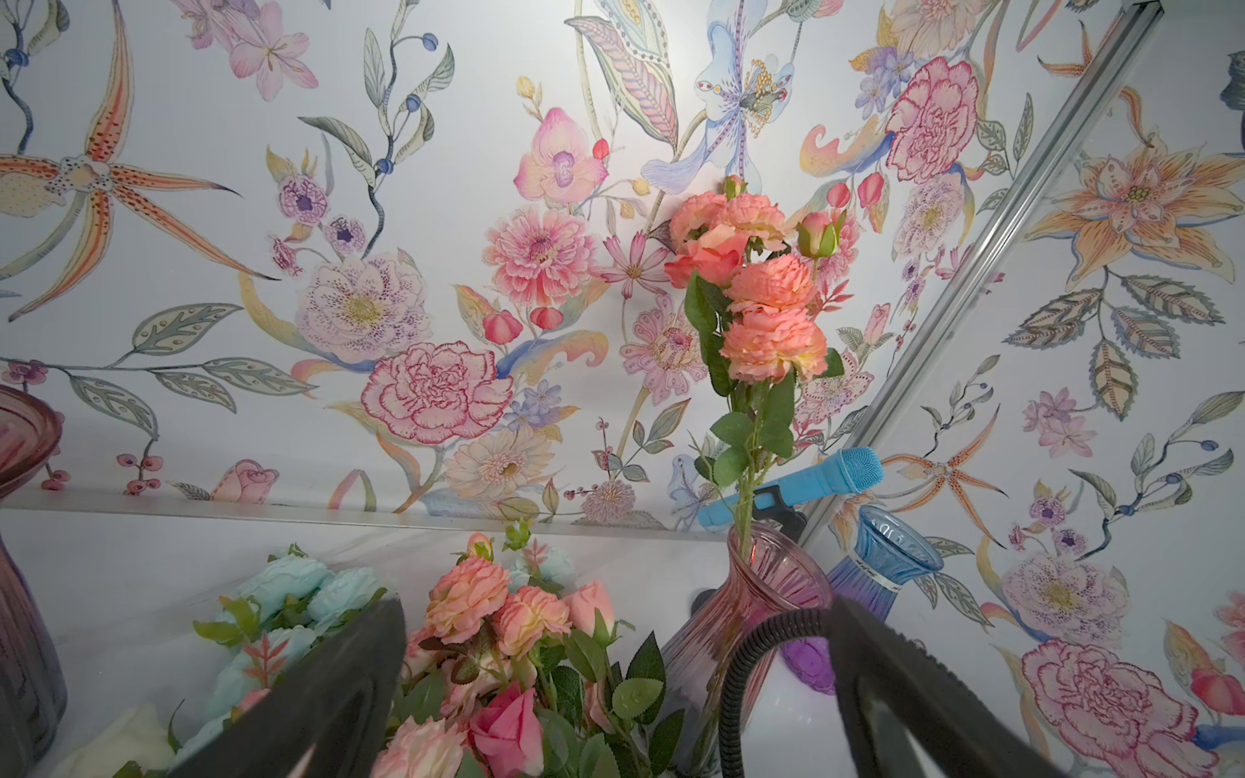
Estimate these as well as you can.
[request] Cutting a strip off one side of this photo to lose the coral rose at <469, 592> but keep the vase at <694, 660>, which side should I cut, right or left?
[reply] Left.
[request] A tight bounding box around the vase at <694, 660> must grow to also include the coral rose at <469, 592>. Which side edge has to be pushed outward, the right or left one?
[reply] Left.
